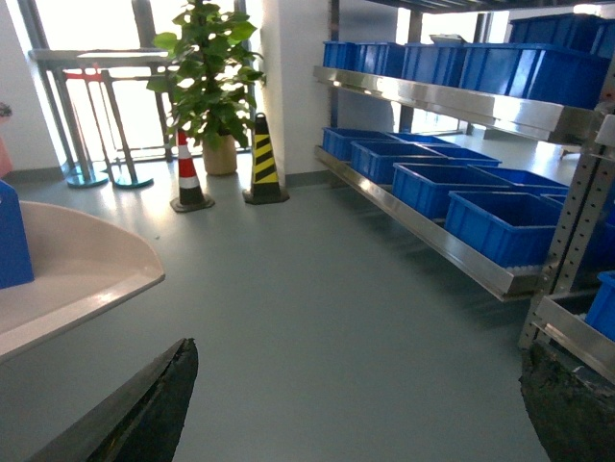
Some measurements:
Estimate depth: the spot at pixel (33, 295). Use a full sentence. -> The distance between the lens and the spot at pixel (33, 295) is 0.309 metres.
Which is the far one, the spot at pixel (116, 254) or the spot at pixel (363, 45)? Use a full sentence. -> Seen from the camera, of the spot at pixel (116, 254) and the spot at pixel (363, 45) the further one is the spot at pixel (363, 45).
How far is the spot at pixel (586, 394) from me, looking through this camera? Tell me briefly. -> The spot at pixel (586, 394) sits 0.076 metres from the camera.
